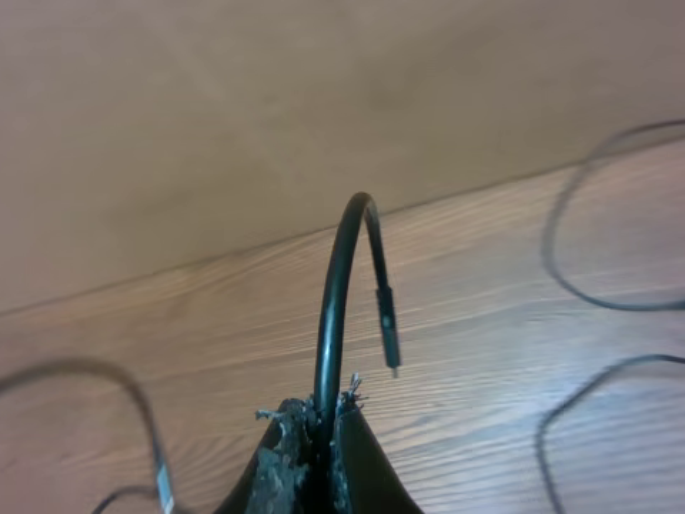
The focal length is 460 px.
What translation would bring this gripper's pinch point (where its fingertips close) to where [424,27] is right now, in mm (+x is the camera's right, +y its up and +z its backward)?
(69, 220, -279)

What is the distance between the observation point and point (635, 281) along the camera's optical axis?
1.524ft

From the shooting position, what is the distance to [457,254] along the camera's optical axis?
1.796ft

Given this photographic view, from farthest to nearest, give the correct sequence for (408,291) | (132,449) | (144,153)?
(132,449) → (408,291) → (144,153)

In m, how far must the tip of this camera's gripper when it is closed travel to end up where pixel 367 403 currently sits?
0.442

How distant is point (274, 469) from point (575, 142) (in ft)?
1.760

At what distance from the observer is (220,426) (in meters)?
0.574

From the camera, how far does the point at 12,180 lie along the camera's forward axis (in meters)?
0.510

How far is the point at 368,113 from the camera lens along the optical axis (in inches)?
17.83

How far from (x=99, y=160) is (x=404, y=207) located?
361 millimetres

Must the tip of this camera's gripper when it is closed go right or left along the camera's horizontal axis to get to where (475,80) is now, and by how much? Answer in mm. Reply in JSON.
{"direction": "right", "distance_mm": 125}

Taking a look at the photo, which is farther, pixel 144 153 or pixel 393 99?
pixel 144 153

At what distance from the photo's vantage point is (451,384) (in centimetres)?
49.1

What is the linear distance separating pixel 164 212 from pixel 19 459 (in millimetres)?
454

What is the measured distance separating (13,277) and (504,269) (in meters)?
0.731

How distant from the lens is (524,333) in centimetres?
48.5

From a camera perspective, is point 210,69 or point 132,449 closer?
point 210,69

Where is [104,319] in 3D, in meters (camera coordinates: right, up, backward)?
(-0.381, -0.100, -0.731)

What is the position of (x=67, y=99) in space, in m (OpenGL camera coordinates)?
(-0.252, 0.144, -0.414)

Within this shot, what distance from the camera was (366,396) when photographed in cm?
52.1

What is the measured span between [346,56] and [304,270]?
30.2 centimetres

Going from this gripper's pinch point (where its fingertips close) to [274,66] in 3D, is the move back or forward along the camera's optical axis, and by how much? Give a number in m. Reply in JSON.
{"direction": "forward", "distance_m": 0.304}

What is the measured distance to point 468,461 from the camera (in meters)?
0.455

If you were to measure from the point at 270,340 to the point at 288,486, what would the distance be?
549 millimetres

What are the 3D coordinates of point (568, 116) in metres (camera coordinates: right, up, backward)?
(0.228, 0.142, -0.470)

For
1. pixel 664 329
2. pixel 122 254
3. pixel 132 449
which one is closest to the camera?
pixel 664 329

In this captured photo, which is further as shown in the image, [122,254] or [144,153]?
[122,254]
